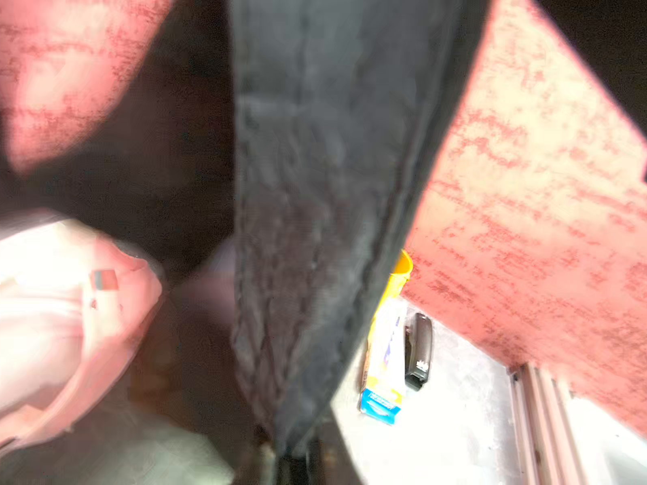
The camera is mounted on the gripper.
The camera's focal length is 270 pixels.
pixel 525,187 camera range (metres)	0.455
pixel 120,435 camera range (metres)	0.224
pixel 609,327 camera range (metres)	0.477
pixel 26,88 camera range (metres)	0.278
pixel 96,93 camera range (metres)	0.342
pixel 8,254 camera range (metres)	0.241
